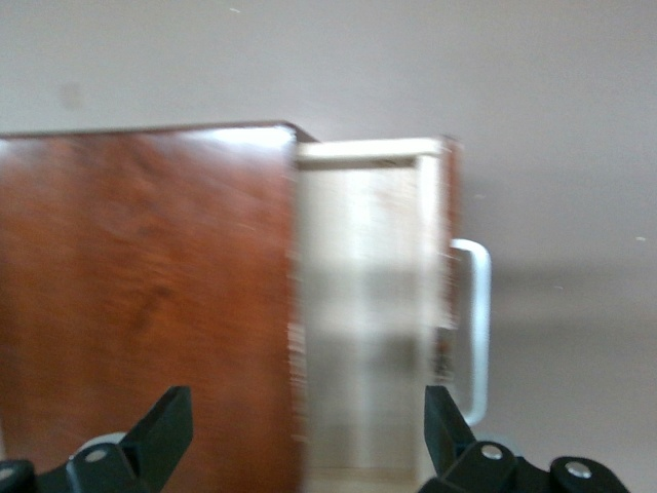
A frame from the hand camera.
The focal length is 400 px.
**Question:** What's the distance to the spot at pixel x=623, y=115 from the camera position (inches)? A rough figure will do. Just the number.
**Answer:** 17

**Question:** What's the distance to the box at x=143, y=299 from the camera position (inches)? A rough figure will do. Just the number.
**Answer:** 12

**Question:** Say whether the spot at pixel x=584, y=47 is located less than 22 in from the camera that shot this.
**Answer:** yes

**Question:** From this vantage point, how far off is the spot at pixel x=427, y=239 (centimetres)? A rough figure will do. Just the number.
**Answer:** 31

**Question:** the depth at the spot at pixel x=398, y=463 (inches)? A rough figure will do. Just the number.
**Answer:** 15

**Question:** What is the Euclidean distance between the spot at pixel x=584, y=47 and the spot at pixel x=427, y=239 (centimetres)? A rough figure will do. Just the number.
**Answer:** 30

